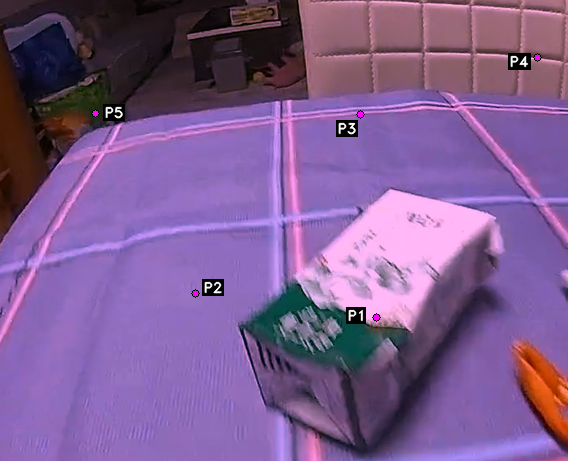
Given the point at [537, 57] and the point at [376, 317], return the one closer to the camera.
point at [376, 317]
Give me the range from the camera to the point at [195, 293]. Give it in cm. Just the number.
24.1
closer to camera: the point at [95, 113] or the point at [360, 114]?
point at [360, 114]
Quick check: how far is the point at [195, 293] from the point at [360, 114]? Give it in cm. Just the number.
24.0
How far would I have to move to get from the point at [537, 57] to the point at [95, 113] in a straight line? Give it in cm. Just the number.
226.9
